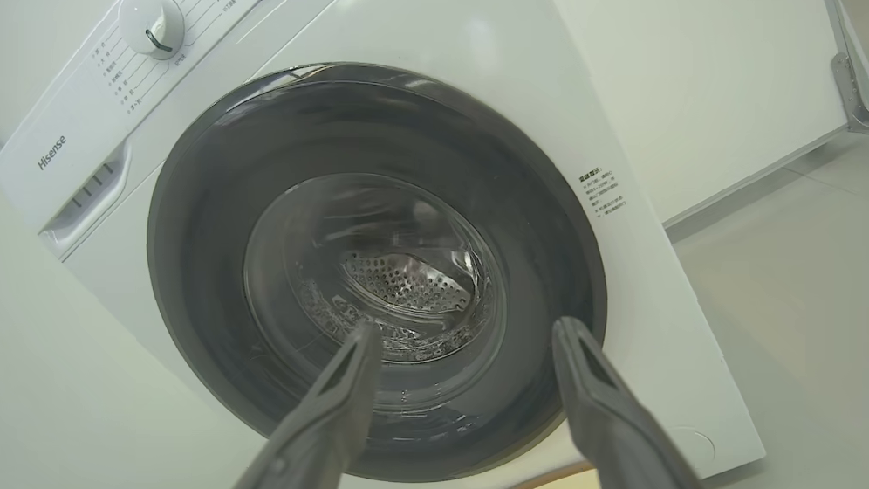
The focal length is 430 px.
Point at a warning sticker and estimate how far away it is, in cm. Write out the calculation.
Position in the image: (600, 184)
Edges: (592, 169), (611, 213)
Apparent size = √((611 − 592)² + (213 − 169)²) = 48 px
Real size ≈ 4.5 cm
Distance = focal length × real size ÷ apparent size = 430 × 4.5 ÷ 48 = 40.3 cm
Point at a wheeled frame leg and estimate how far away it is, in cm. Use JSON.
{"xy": [865, 123], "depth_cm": 93.4}
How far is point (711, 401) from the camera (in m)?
0.496
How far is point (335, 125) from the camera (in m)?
0.363
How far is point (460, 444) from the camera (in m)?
0.509
